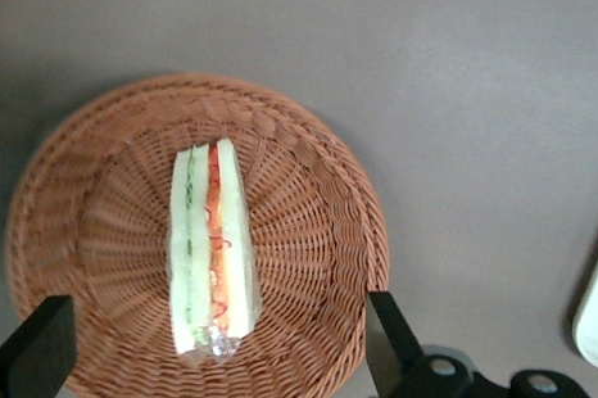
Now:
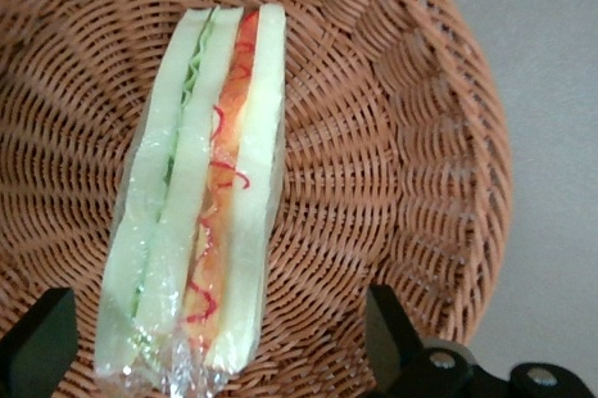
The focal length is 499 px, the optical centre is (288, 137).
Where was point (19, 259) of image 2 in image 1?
[114, 321]
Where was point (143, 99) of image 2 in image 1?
[165, 207]
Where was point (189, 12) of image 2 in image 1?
[179, 154]
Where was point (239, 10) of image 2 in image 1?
[206, 146]
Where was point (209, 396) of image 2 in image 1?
[233, 351]
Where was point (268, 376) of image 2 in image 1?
[284, 355]
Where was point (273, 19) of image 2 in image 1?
[226, 148]
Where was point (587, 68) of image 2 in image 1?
[422, 119]
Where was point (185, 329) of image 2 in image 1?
[214, 322]
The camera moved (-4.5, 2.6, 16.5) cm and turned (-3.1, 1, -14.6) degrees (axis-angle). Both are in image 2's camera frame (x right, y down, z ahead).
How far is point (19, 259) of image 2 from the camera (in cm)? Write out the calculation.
Match in image 1: (114, 321)
Lens distortion: small
With the camera's turn undone = (114, 321) rotated by (3.1, -1, 14.6) degrees = (70, 242)
Shift in x = 70 - 19 = 51 px
Pixels from centre = 70 - 288 = -218 px
Depth = (focal length * move right - pixels from centre * move ahead) / shift = (499 * (-4.5) - (-218) * 16.5) / 51 = (-2245.5 - (-3597)) / 51 = 1351.5 / 51 = 26.5 cm
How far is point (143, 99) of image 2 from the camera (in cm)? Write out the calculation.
Match in image 1: (165, 207)
Lens distortion: small
With the camera's turn undone = (165, 207) rotated by (3.1, -1, 14.6) degrees = (146, 146)
Shift in y = 146 - 99 = 47 px
Pixels from centre = 146 - 137 = 9 px
Depth = (focal length * move down - pixels from centre * move ahead) / shift = (499 * 2.6 - 9 * 16.5) / 47 = (1297.4 - 148.5) / 47 = 1148.9 / 47 = 24.4 cm
